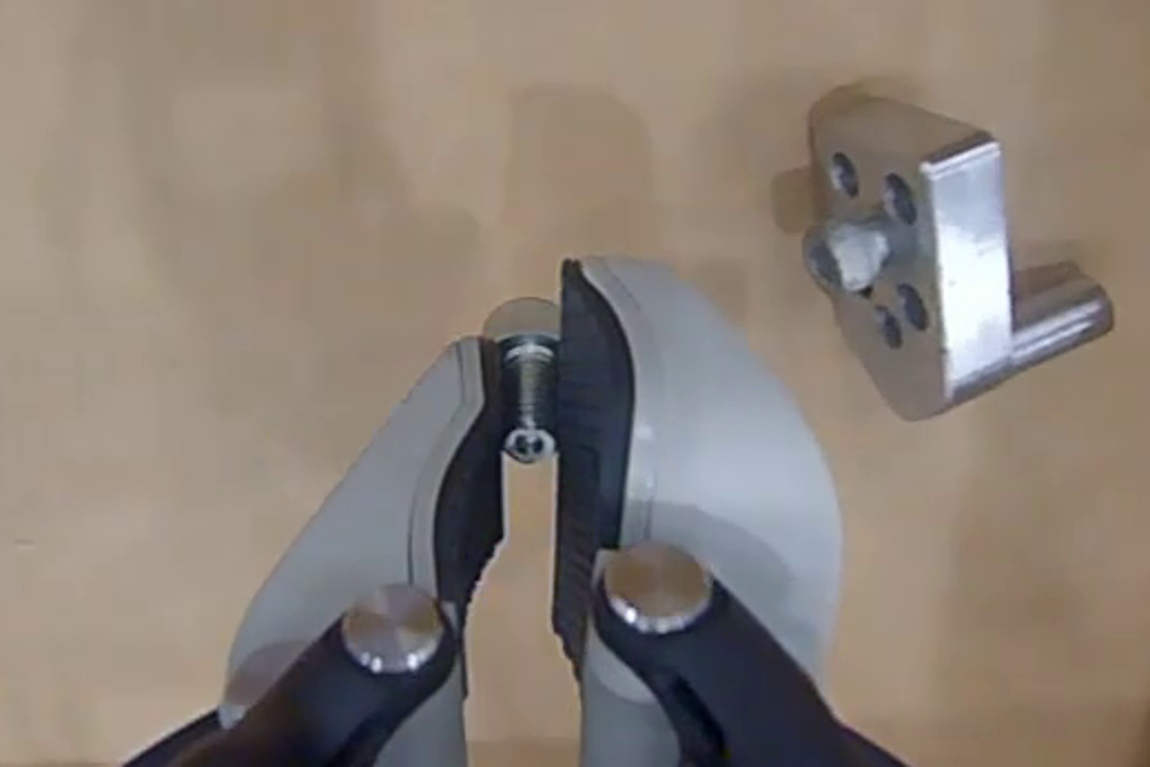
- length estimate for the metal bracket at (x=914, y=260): 4.0 centimetres.
